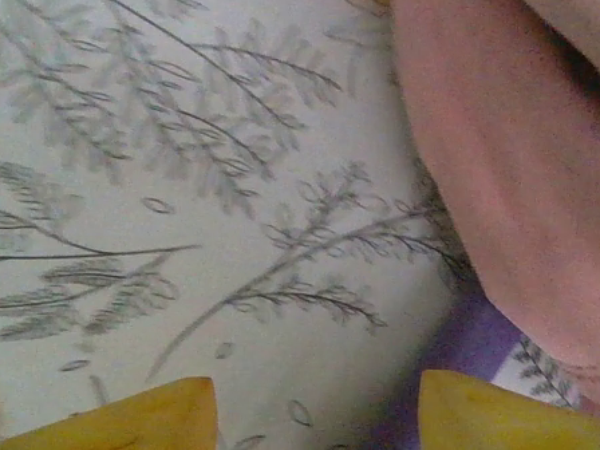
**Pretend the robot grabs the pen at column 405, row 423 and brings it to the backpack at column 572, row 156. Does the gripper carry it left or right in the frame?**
Right

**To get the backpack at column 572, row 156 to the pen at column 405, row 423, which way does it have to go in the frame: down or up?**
Down

